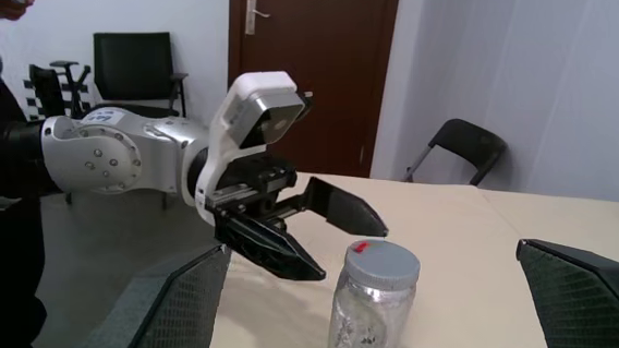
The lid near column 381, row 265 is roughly 2 inches across.
